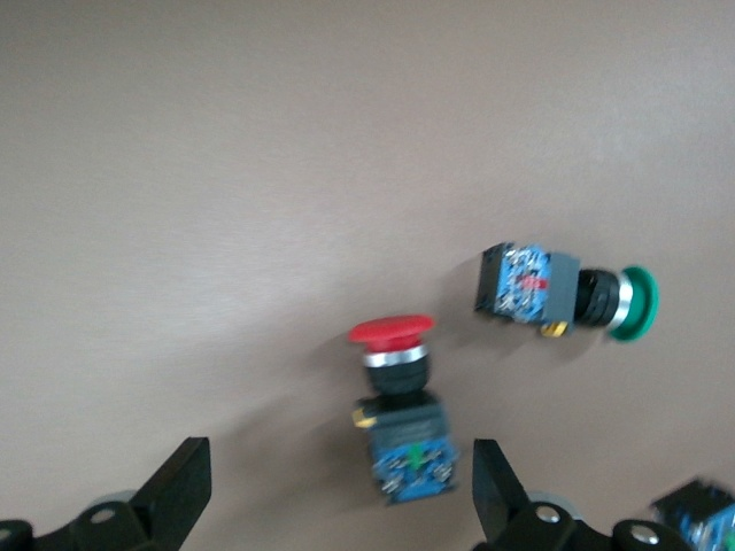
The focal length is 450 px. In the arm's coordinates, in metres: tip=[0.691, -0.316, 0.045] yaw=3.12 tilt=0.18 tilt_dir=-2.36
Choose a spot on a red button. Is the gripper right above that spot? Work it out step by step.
Red button: pixel (401, 406)
Going straight down, the gripper lands at: (335, 409)
Offset right in the image ~ 0.029 m
Offset up in the image ~ 0.006 m
Image right, in the arm's axes = (cos(yaw), sin(yaw)) = (cos(3.12), sin(3.12)) = (-1.000, 0.022)
Image up, in the arm's axes = (-sin(yaw), cos(yaw)) = (-0.022, -1.000)
Move = offset right * image right + offset up * image up = 0.029 * (-1.000, 0.022) + 0.006 * (-0.022, -1.000) = (-0.029, -0.005) m
Goal = tip + move = (0.691, -0.316) + (-0.029, -0.005) = (0.662, -0.321) m
Length of the move = sqrt((-0.029)**2 + (-0.005)**2) = 0.029 m
Lined up (within 0.02 m)? 0.029 >= 0.02, so no
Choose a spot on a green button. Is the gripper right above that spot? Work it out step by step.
Green button: pixel (569, 292)
Going straight down, the gripper lands at: (335, 409)
Offset right in the image ~ 0.114 m
Offset up in the image ~ 0.056 m
Image right, in the arm's axes = (cos(yaw), sin(yaw)) = (cos(3.12), sin(3.12)) = (-1.000, 0.022)
Image up, in the arm's axes = (-sin(yaw), cos(yaw)) = (-0.022, -1.000)
Move = offset right * image right + offset up * image up = 0.114 * (-1.000, 0.022) + 0.056 * (-0.022, -1.000) = (-0.115, -0.053) m
Goal = tip + move = (0.691, -0.316) + (-0.115, -0.053) = (0.576, -0.369) m
Length of the move = sqrt((-0.115)**2 + (-0.053)**2) = 0.127 m
Lined up (within 0.02 m)? 0.127 >= 0.02, so no
